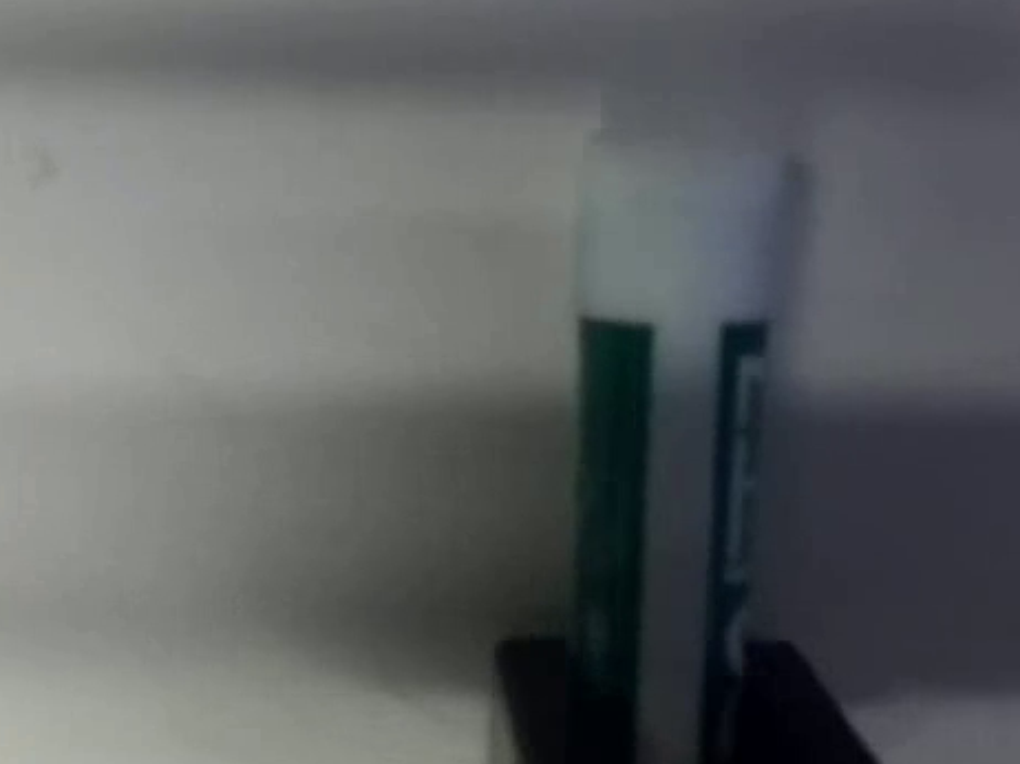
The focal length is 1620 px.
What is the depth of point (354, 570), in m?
0.17
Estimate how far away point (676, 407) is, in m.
0.15
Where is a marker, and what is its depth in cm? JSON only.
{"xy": [692, 188], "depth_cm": 15.4}
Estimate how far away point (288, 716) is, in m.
0.18
